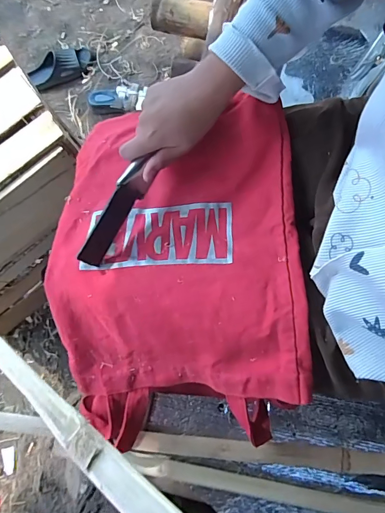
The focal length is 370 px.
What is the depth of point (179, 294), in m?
0.394
